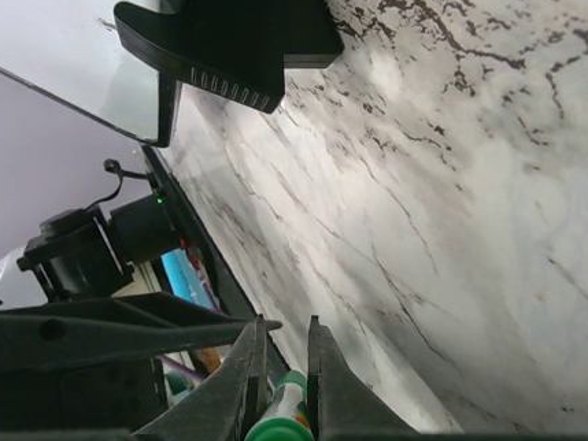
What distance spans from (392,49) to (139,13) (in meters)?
0.042

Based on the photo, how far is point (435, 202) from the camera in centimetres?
9.4

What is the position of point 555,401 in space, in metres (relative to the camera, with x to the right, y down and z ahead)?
(0.042, 0.029, 0.083)

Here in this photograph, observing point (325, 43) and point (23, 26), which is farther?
point (23, 26)

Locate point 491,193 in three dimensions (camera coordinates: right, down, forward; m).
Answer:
(0.029, -0.004, 0.079)

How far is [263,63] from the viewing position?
98 mm

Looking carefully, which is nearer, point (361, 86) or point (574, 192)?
point (574, 192)

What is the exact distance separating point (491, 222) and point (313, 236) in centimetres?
9.4

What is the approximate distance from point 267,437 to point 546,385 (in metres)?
0.047

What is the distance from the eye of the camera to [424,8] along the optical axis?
0.251 feet

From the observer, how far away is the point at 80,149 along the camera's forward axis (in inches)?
30.97

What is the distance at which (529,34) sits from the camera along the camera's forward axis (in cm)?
6.1

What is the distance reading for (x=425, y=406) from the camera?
0.139 metres

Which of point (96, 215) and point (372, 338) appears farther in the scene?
point (96, 215)

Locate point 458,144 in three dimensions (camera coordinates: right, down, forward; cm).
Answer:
(2.5, -1.1, 8.2)

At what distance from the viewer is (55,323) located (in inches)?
7.69

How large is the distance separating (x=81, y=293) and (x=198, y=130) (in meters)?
0.295

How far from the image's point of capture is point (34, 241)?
512 mm

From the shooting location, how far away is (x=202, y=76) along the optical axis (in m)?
0.098

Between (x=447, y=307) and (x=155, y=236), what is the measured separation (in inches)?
18.67

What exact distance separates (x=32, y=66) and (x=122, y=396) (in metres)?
0.137

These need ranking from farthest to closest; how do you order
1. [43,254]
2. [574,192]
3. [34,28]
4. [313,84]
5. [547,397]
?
1. [43,254]
2. [34,28]
3. [313,84]
4. [547,397]
5. [574,192]

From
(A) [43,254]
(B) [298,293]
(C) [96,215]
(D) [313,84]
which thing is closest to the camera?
(D) [313,84]
